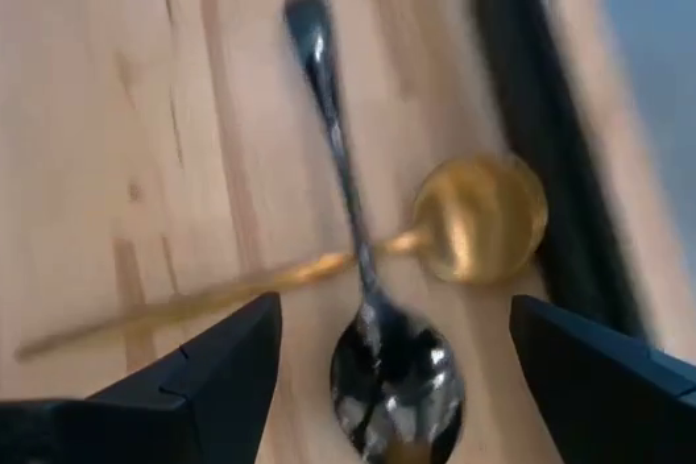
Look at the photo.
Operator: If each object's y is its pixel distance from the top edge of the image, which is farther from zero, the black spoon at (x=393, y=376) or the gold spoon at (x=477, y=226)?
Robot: The black spoon
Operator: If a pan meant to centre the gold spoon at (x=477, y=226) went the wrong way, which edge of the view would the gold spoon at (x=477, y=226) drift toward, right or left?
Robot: Right
